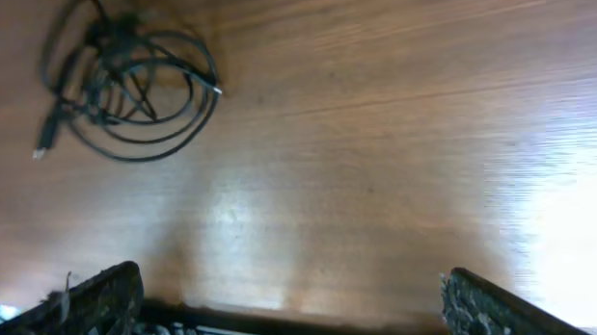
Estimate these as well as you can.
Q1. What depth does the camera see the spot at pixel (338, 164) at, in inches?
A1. 10.1

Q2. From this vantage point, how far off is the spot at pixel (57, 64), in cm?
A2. 30.7

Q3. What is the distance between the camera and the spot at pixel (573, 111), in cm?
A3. 19.0

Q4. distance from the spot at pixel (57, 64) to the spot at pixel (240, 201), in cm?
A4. 22.9

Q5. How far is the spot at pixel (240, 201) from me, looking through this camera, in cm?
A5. 31.0

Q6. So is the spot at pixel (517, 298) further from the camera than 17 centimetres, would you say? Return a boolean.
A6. false

